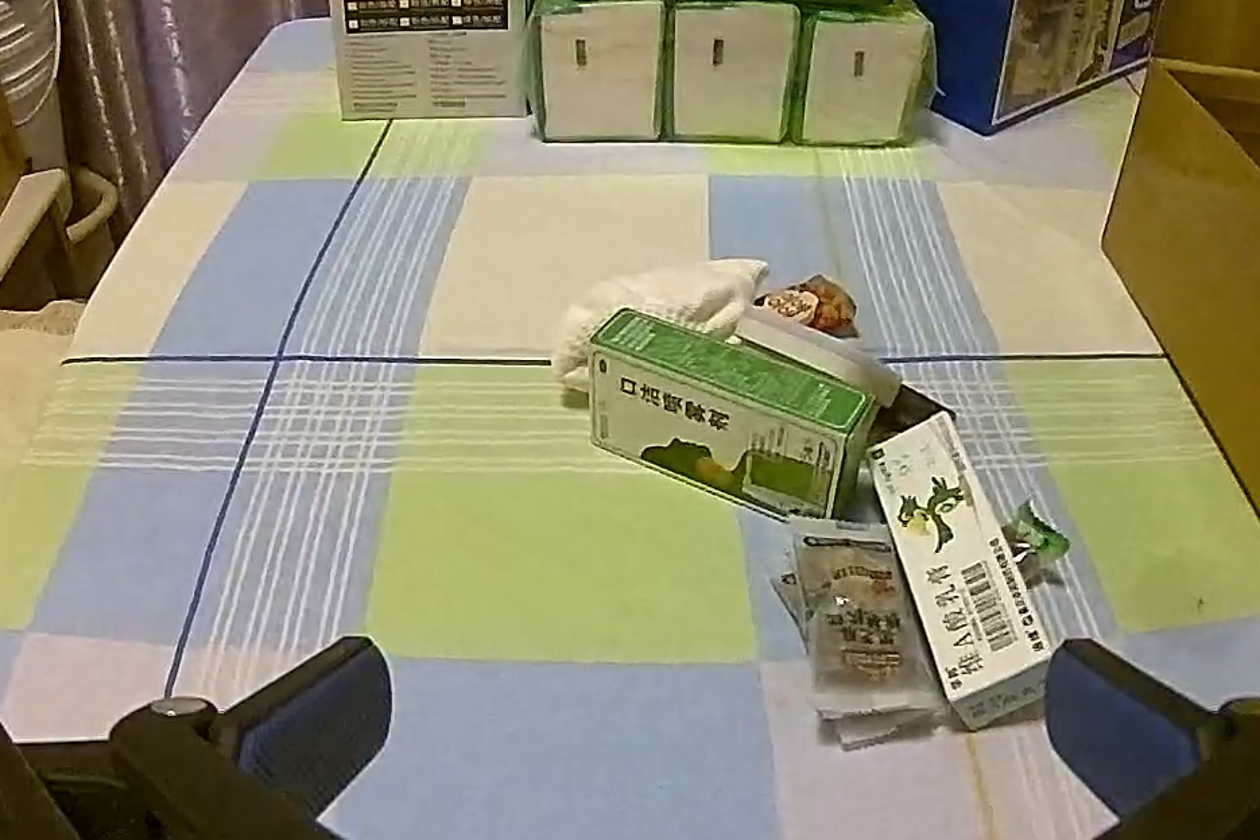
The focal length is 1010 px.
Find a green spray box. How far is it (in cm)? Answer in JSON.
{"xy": [735, 420], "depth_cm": 39.1}
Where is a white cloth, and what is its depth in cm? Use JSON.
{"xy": [705, 298], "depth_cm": 44.5}
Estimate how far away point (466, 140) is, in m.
0.628
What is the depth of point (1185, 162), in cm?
47.3
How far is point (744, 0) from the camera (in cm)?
58.4
